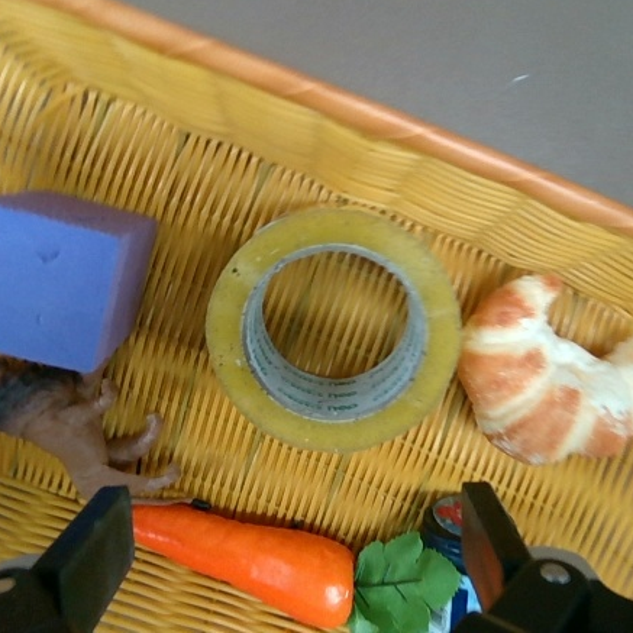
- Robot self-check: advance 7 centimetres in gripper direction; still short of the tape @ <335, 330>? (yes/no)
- Yes.
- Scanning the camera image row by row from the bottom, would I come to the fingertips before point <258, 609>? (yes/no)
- No.
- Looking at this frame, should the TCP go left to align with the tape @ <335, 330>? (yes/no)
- No.
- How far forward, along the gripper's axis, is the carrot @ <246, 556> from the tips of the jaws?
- 11.6 centimetres.
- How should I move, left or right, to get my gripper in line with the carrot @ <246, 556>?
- Left.
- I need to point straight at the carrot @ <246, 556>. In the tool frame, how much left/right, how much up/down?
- Left by 3.4 centimetres, down by 9.4 centimetres.
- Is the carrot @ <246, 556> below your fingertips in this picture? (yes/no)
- Yes.
